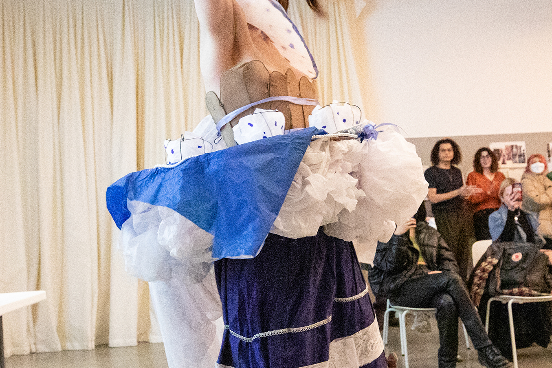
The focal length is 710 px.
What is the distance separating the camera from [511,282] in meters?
4.00

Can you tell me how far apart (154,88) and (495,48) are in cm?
313

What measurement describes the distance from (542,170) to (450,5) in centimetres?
175

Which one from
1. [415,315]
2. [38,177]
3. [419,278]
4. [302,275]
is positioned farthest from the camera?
[38,177]

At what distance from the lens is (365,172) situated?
1.36 metres

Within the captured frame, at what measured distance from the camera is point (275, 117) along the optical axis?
4.23 ft

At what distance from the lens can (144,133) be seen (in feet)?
20.0

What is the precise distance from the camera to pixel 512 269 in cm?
400

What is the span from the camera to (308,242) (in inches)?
50.7

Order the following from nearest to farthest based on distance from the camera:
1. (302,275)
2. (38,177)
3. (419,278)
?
1. (302,275)
2. (419,278)
3. (38,177)

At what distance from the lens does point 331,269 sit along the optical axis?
1.35 m

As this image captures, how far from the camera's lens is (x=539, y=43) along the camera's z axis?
6.65 meters

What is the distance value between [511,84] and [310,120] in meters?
5.69

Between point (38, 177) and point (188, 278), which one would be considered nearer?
point (188, 278)

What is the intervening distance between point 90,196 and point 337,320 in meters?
4.82

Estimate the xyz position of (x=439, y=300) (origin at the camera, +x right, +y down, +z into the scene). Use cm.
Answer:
(89, 63, 380)

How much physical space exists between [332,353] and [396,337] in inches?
163

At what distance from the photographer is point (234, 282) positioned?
4.18ft

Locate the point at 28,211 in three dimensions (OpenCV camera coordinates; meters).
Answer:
(-2.03, 0.23, 5.84)

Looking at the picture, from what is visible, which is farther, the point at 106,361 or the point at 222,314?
the point at 106,361

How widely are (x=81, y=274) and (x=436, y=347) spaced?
2868 millimetres

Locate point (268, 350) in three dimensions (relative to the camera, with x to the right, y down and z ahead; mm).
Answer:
(-13, 290, 1217)

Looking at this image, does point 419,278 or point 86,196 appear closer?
point 419,278
